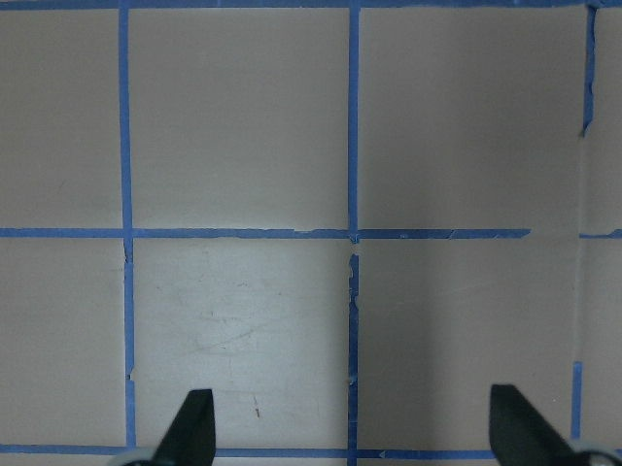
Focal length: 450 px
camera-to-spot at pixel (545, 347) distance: 19.0in
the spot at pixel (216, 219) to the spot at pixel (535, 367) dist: 14.9in
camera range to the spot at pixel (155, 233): 19.0in
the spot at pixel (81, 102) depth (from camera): 18.7in
